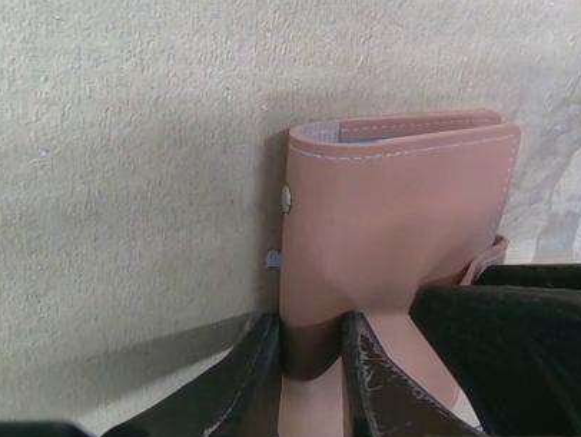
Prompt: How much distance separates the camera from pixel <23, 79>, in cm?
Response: 10.6cm from the camera.

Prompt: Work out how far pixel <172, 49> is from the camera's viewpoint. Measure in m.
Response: 0.116m, roughly.

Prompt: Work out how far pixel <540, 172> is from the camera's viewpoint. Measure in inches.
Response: It's about 7.3in away.

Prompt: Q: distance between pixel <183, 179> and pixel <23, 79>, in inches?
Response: That's roughly 1.4in.

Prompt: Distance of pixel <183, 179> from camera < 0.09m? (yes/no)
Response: no

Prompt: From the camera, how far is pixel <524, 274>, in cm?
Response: Its depth is about 15.2cm.

